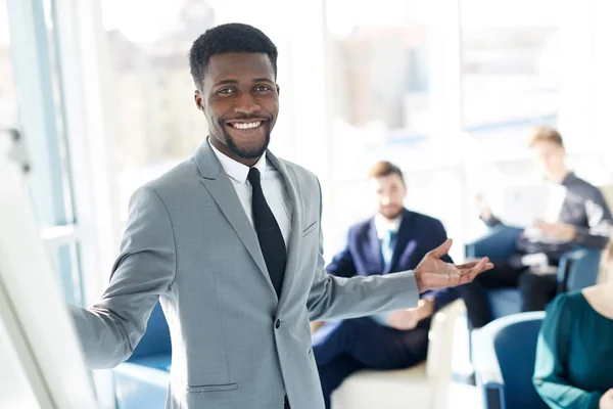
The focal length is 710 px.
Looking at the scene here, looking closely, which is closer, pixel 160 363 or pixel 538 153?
pixel 160 363

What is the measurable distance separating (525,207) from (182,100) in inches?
88.3

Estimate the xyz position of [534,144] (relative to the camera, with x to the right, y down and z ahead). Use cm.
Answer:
(124, -33, 386)

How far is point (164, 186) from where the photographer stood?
1274mm

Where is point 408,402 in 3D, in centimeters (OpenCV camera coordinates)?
(42, 82, 293)

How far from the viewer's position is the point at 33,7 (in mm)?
3105

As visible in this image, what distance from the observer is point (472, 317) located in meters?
3.76

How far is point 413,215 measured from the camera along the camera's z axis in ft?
10.9

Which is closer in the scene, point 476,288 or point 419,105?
point 476,288

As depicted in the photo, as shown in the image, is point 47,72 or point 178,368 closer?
point 178,368

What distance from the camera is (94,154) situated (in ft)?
11.1

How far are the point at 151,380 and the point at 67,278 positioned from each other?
0.78 metres

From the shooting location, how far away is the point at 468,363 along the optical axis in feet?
13.2

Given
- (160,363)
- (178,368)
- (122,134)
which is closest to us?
(178,368)

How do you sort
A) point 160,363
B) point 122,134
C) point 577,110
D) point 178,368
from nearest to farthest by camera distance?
point 178,368
point 160,363
point 122,134
point 577,110

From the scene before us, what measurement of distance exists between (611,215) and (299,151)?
173 cm

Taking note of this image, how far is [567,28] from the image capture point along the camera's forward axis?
4758 millimetres

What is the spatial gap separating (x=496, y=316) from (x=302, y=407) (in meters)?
2.60

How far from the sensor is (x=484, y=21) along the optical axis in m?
5.10

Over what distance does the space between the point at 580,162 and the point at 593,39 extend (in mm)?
808

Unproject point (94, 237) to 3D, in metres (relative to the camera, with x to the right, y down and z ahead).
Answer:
(-1.00, 0.16, 3.37)

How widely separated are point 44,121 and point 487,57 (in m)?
3.31

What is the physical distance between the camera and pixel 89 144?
3367mm
